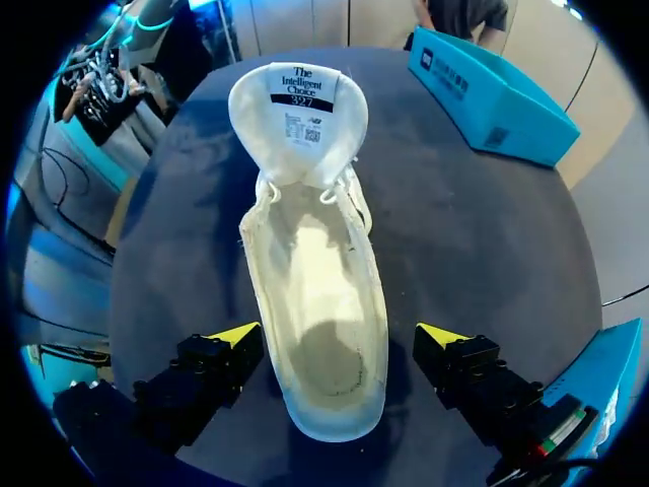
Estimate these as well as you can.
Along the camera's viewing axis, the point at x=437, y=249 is 22.1 centimetres out.
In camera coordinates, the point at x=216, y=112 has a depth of 33.5 centimetres.
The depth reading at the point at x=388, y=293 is 20.5 centimetres.
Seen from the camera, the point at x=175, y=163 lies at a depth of 28.1 centimetres.
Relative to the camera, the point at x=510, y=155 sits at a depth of 28.2 centimetres.
